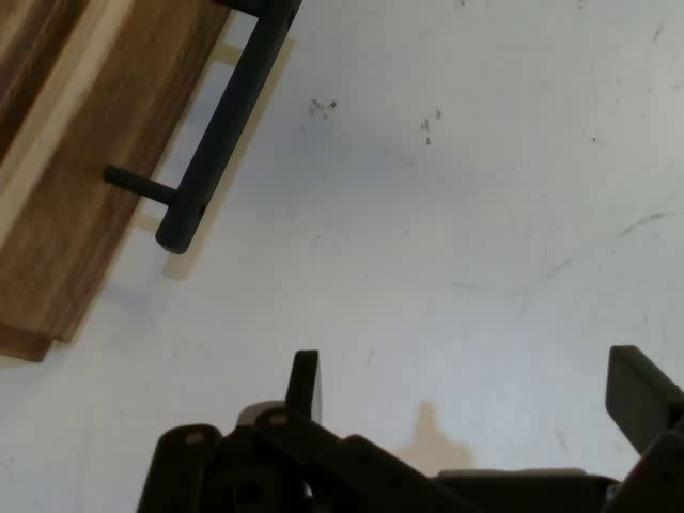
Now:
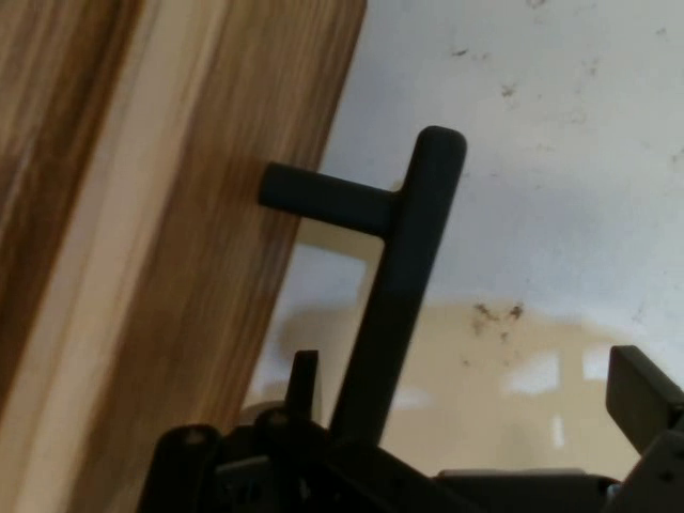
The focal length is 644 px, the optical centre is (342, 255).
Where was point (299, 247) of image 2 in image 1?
[215, 62]
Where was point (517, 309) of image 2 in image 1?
[333, 103]
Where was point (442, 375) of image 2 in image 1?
[289, 134]
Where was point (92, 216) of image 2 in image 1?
out of view
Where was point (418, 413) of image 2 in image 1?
[273, 153]
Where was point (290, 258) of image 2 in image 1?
[209, 62]
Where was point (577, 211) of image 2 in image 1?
[370, 56]
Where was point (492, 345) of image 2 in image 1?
[318, 121]
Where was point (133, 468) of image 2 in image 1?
[125, 83]
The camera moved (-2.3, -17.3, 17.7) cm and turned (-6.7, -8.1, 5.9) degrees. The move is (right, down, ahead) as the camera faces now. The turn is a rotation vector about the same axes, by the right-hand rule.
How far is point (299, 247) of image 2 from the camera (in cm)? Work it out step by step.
In image 1: (215, 62)
Lens distortion: small
With the camera's turn undone = (215, 62) rotated by (6.7, 8.1, -5.9) degrees = (281, -9)
Disparity in y = -9 − 247 = -256 px
Pixels from centre = -9 − 255 = -264 px
Depth = (focal length × move down − pixels from centre × move ahead) / disparity = (644 × (-17.3) − (-264) × 17.7) / (-256) = (-11141.2 − (-4672.8)) / (-256) = -6468.4 / (-256) = 25.3 cm
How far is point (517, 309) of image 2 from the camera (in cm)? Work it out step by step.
In image 1: (333, 103)
Lens distortion: small
With the camera's turn undone = (333, 103) rotated by (6.7, 8.1, -5.9) degrees = (405, 17)
Disparity in y = 17 − 309 = -292 px
Pixels from centre = 17 − 255 = -238 px
Depth = (focal length × move down − pixels from centre × move ahead) / disparity = (644 × (-17.3) − (-238) × 17.7) / (-292) = (-11141.2 − (-4212.6)) / (-292) = -6928.6 / (-292) = 23.7 cm
